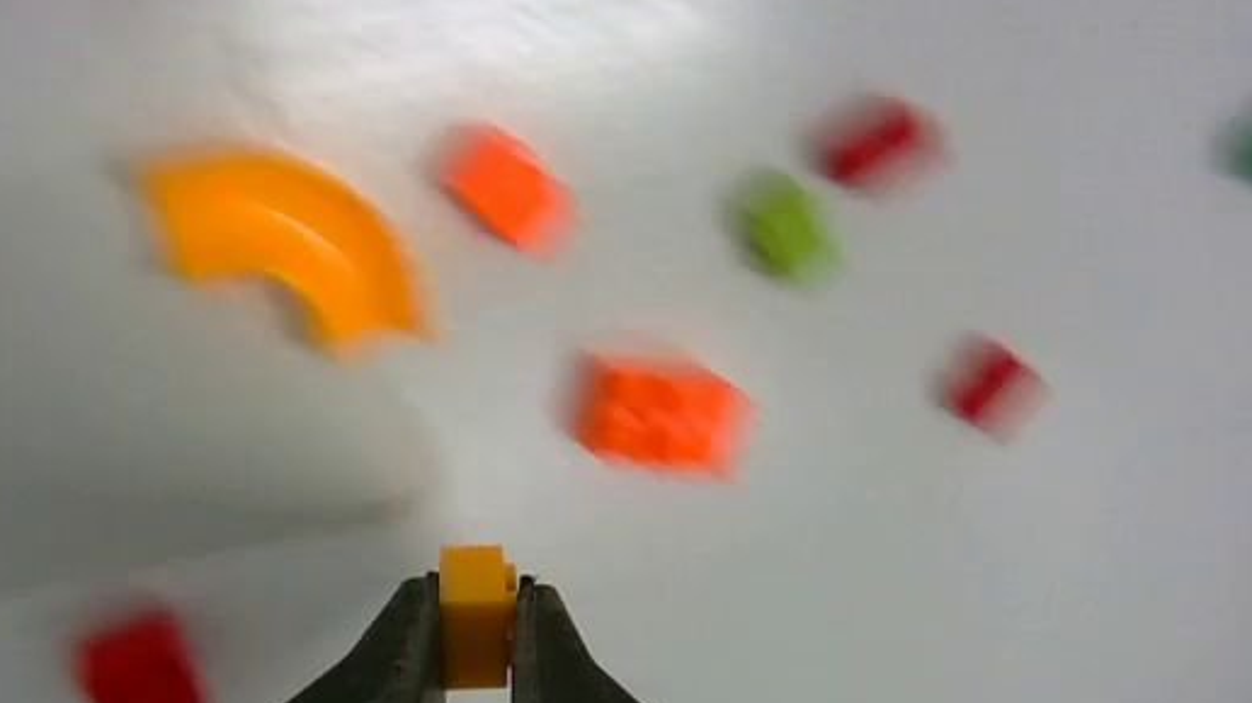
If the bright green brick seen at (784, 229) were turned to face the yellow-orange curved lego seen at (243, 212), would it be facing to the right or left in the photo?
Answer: left
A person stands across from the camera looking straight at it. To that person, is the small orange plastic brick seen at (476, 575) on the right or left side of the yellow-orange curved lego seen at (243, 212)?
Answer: left
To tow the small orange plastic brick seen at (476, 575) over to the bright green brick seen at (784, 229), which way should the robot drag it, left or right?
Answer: right
